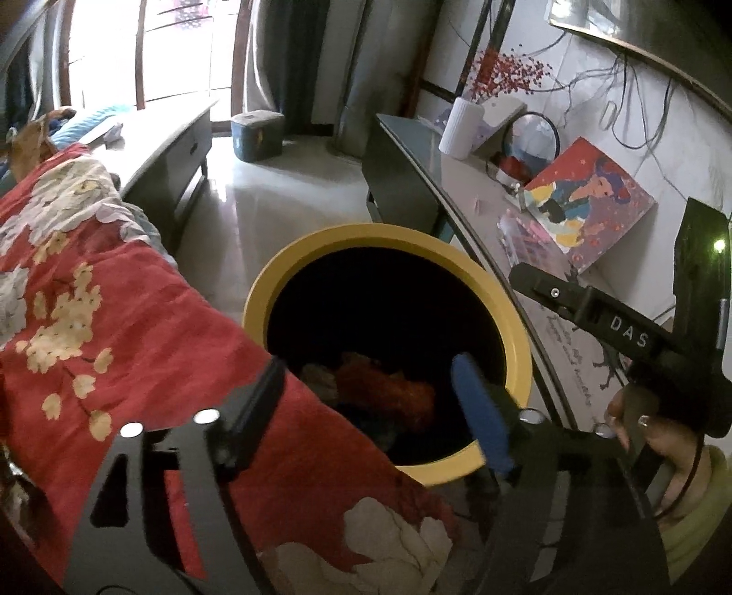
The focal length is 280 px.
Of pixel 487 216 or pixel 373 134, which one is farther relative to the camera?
pixel 373 134

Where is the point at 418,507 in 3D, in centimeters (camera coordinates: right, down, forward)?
(2.7, 11.1, 11.2)

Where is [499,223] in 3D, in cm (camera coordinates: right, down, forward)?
(29.4, -15.1, 55.9)

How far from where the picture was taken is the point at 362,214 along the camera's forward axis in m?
1.221

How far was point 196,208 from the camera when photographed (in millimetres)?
1069

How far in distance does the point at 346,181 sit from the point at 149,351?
4.679 ft

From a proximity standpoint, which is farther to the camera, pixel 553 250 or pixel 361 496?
pixel 553 250

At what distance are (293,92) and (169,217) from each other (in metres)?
1.162

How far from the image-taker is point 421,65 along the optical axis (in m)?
1.233

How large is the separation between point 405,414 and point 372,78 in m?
1.603

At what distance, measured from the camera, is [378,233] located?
315mm

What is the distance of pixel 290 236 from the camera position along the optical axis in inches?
41.78

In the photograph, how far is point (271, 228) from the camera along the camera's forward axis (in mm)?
1073

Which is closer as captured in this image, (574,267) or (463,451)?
(463,451)

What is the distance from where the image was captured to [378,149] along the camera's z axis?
3.201 feet

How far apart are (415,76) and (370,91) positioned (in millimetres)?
301

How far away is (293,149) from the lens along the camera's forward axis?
156.1cm

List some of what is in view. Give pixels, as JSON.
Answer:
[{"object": "red floral quilt", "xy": [115, 321]}]
